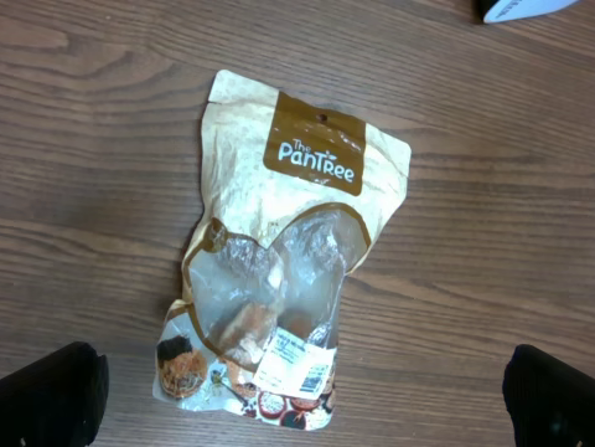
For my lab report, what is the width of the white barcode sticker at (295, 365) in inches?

1.7

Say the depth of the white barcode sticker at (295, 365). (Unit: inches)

10.5

